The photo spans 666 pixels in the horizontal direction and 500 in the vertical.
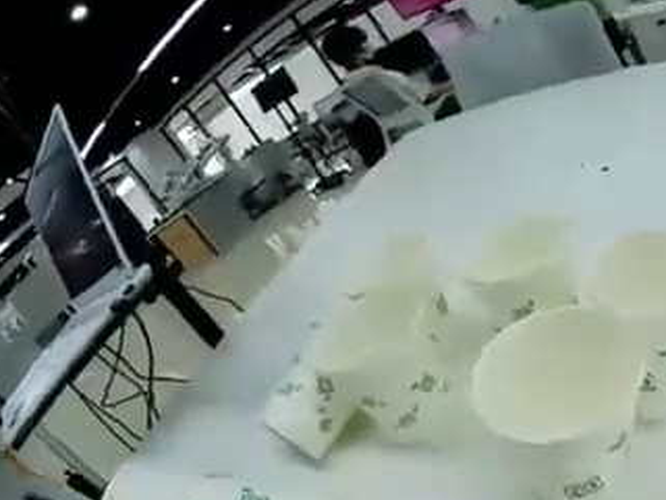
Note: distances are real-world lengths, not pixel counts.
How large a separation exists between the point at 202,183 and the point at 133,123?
154.5cm

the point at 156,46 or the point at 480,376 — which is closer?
the point at 480,376

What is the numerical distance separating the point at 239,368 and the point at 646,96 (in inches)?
31.22

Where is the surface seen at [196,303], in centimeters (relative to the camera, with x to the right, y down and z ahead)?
(-21.5, 7.9, 65.6)

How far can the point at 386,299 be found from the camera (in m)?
0.277

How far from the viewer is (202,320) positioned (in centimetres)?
65.8

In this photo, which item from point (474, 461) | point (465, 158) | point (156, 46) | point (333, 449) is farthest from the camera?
point (156, 46)

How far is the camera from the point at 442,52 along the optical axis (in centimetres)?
103.7

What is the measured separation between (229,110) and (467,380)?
536.1 cm

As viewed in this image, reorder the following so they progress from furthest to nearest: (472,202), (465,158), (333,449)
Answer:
(465,158) > (472,202) > (333,449)

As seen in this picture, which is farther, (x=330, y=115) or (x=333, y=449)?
(x=330, y=115)

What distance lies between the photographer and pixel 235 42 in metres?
4.682

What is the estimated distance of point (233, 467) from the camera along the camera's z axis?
1.077ft

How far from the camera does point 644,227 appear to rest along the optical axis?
31.6 centimetres

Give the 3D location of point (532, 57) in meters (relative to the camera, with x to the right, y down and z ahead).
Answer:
(0.473, -0.501, 0.916)

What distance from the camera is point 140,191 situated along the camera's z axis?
5.188m

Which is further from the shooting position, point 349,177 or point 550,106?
point 349,177

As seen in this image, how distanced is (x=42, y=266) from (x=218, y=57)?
10.752 feet

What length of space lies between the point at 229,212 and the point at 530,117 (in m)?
4.127

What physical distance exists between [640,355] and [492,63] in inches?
40.35

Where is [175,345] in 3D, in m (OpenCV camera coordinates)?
(-1.155, 0.664, 2.975)

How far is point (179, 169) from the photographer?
15.535 ft

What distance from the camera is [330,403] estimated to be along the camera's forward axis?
0.944 feet
